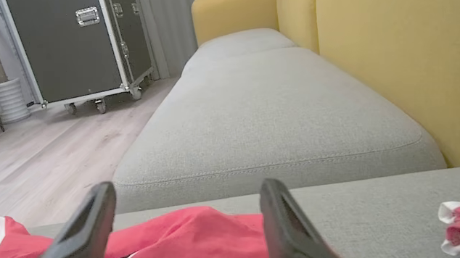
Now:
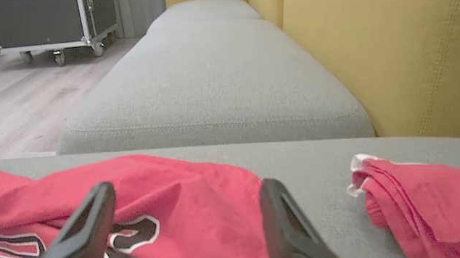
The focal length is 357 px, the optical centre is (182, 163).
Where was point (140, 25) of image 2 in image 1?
[174, 65]
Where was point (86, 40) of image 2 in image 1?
[125, 87]
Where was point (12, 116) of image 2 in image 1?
[61, 167]
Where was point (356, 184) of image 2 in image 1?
[453, 241]
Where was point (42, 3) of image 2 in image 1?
[81, 57]
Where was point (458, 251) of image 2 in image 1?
out of view
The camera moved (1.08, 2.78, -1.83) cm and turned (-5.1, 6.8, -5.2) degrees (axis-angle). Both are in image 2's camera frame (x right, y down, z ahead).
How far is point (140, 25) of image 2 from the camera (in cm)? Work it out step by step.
In image 1: (174, 65)
Lens distortion: small
Without the rotation = (174, 65) rotated by (5.1, -6.8, 5.2) degrees = (141, 27)
Disparity in y = 27 - 25 = 2 px, too small to triangulate
Depth ≈ 351.9 cm
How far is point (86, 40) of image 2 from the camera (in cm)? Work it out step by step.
In image 1: (125, 87)
Lens distortion: small
Without the rotation = (125, 87) rotated by (5.1, -6.8, 5.2) degrees = (88, 43)
Disparity in y = 43 - 40 = 3 px, too small to triangulate
Depth ≈ 251.8 cm
